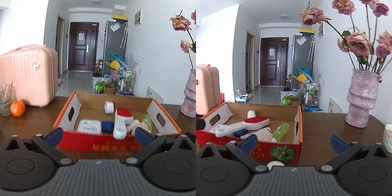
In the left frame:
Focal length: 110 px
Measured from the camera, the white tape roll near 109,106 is 40.5 cm away.
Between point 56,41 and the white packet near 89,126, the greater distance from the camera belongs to point 56,41.
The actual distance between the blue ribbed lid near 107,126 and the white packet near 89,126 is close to 7.1 cm.
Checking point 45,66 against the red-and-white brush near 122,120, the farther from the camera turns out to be point 45,66.
